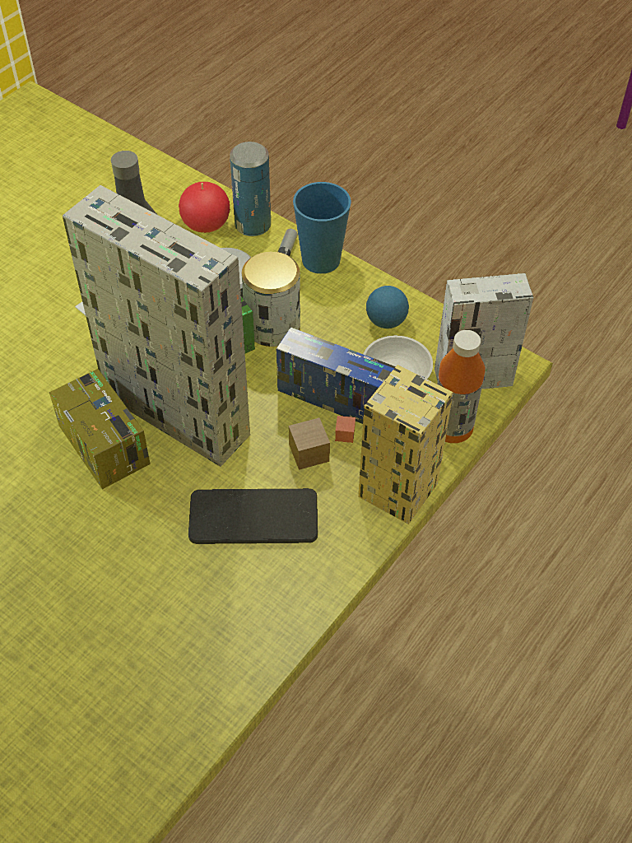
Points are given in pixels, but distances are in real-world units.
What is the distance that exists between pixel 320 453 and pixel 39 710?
43.5 centimetres

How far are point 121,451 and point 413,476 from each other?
1.136 ft

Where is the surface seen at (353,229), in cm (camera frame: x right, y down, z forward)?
(9.8, -50.2, 289.0)

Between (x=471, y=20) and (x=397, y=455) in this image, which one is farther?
(x=471, y=20)

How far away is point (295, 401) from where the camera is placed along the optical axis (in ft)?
4.639

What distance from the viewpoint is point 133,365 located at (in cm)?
130.8

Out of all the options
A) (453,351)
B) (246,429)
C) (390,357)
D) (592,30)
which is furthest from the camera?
(592,30)

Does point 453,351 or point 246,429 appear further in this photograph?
point 246,429

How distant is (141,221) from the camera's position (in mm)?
1165

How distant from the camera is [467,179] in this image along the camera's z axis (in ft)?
9.881

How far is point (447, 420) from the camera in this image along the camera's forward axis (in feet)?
4.037

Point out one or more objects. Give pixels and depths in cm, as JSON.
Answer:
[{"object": "box", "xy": [163, 321], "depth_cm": 119.3}, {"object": "block", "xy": [345, 429], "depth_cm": 135.9}]

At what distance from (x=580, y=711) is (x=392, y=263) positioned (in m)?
1.233

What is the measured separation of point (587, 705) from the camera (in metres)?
2.106

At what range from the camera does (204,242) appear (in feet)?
3.761

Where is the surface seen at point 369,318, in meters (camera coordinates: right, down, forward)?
(0.071, -0.138, 1.474)

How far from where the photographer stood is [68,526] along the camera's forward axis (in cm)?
129.9

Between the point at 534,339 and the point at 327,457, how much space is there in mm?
1431
